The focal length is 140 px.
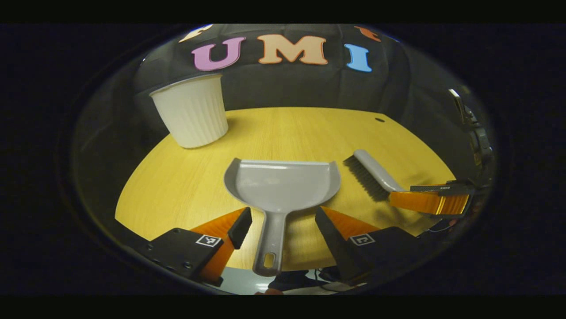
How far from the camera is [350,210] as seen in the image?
0.186 meters

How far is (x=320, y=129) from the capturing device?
390 millimetres

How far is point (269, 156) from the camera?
0.294 metres

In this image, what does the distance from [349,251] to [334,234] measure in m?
0.026

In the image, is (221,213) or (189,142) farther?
(189,142)

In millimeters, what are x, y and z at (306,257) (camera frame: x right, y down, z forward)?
(30, 133, 135)

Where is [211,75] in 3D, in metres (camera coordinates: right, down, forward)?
(-0.152, -0.210, 0.221)

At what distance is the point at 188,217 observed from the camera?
0.565 feet

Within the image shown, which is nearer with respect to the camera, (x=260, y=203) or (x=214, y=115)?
(x=260, y=203)

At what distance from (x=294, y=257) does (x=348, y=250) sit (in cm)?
10.0

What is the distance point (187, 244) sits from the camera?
0.060 meters

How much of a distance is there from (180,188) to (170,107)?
0.640 feet

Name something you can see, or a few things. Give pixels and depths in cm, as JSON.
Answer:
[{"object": "dustpan", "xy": [283, 186], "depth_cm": 22.8}]

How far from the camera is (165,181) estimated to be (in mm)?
230

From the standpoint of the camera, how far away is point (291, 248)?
5.79 inches

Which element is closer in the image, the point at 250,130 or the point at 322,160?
the point at 322,160

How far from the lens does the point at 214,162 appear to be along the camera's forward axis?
280 millimetres

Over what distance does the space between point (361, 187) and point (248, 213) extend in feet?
0.635
